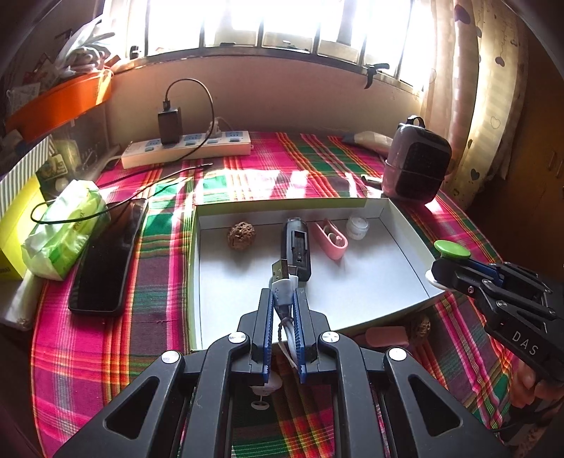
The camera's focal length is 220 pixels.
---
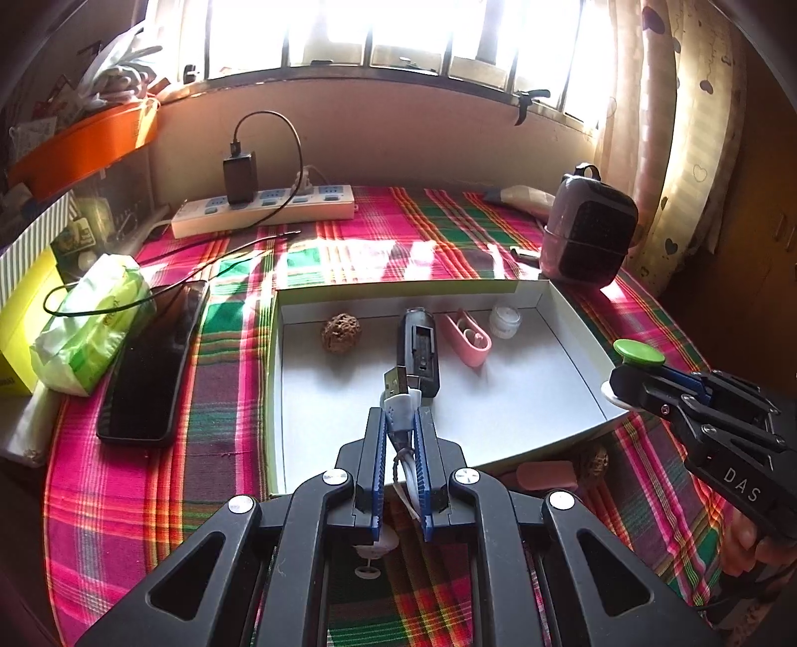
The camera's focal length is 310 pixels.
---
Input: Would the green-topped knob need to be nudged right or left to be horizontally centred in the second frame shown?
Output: left
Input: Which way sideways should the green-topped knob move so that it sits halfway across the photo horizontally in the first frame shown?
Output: left
